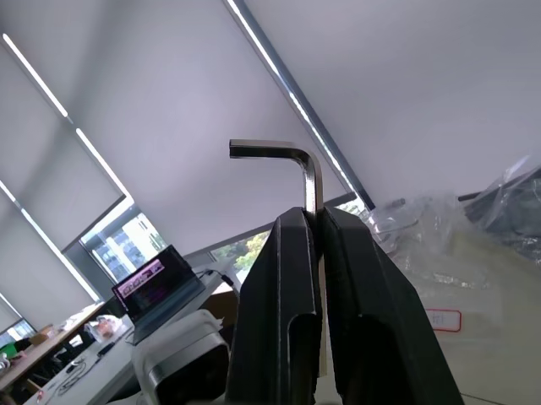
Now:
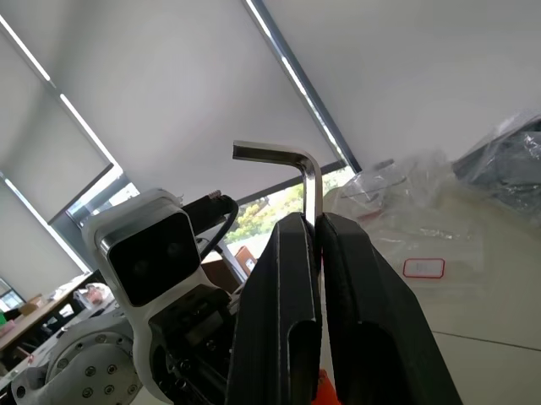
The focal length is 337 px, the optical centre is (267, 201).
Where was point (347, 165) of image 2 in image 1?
[358, 198]
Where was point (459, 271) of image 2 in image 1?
[476, 325]
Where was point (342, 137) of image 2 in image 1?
[352, 170]
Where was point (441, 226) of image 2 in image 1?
[456, 273]
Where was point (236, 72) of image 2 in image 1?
[246, 109]
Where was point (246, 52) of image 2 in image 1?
[256, 91]
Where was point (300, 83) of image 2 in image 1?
[308, 118]
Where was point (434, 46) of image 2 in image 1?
[440, 87]
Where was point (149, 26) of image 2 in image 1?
[162, 67]
